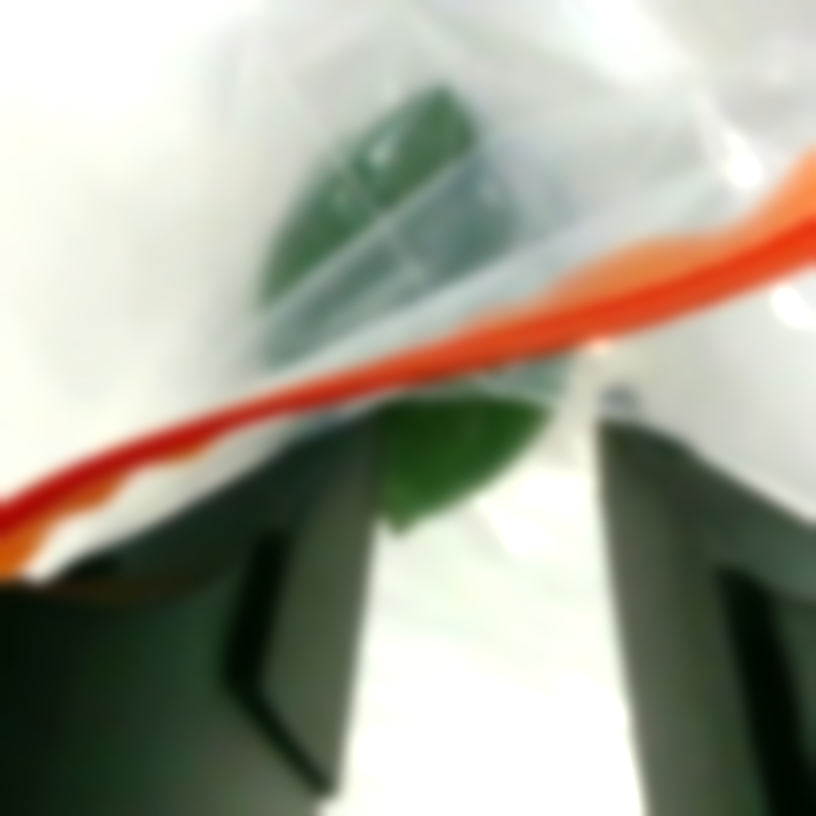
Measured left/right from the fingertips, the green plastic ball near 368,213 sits 1.0 inches to the left.
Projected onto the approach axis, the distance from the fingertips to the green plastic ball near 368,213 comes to 1.9 inches.
